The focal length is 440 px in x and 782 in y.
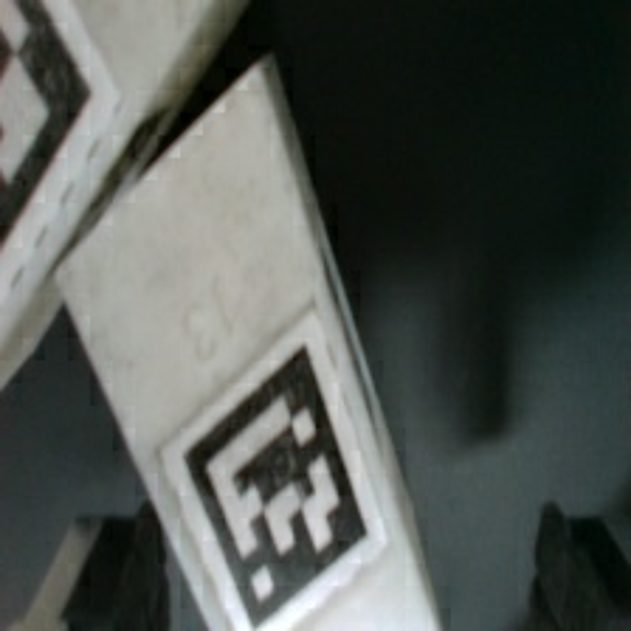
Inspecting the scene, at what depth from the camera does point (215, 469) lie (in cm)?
6.3

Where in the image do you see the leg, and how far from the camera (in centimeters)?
(240, 367), 6.1 centimeters

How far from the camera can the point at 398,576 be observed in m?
0.07

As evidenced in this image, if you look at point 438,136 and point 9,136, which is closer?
point 9,136

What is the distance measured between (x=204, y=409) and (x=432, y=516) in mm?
61

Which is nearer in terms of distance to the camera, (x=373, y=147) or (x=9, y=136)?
(x=9, y=136)

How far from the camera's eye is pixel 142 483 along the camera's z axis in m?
0.10

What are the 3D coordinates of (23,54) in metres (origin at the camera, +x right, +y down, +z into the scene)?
(-0.035, -0.017, 0.053)

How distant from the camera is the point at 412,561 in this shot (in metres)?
0.07

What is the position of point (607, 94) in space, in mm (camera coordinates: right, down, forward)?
(56, -24, 87)

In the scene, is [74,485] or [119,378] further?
[74,485]

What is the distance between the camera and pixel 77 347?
0.09 meters

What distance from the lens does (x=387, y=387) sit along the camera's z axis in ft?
0.31

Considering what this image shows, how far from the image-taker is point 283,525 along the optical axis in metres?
0.07

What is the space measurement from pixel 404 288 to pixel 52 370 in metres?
0.07

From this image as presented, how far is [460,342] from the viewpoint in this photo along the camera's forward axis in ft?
0.31

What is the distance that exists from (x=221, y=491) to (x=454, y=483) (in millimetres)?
58
